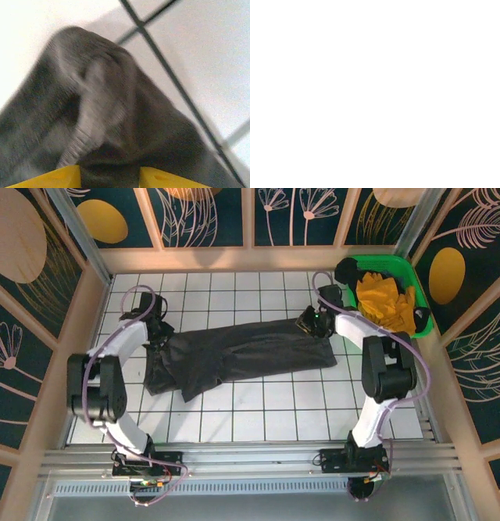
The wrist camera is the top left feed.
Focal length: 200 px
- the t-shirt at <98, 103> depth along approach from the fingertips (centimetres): 1.3
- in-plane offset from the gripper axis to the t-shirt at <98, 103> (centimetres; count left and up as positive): [+0.5, +3.2]
